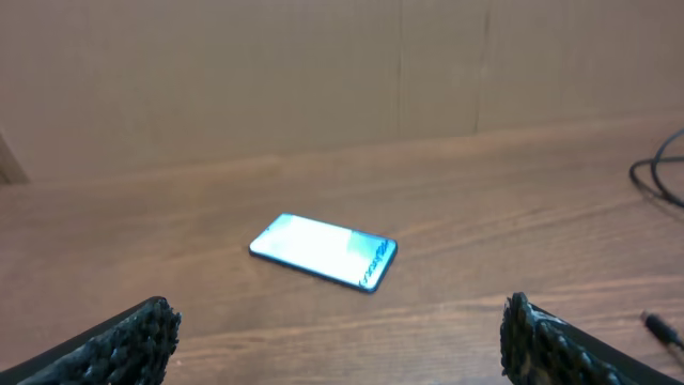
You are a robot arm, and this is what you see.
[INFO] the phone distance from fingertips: 283 mm
